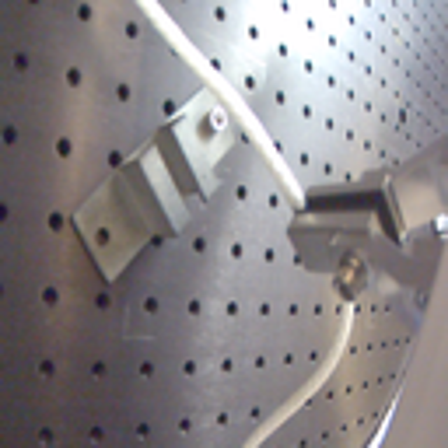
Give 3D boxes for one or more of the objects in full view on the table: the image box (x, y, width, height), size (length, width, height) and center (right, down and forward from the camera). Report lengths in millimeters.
- metal bracket: [74, 91, 160, 193]; [88, 30, 28]; [-24, -17, 164] mm

